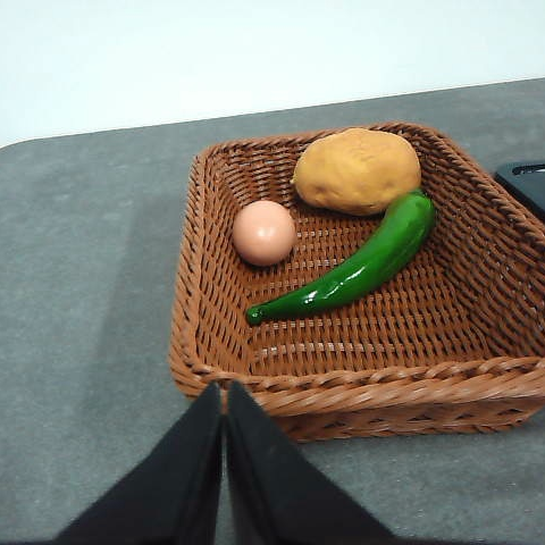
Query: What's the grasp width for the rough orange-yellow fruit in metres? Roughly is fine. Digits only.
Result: 0.09
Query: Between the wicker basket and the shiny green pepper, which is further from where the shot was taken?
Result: shiny green pepper
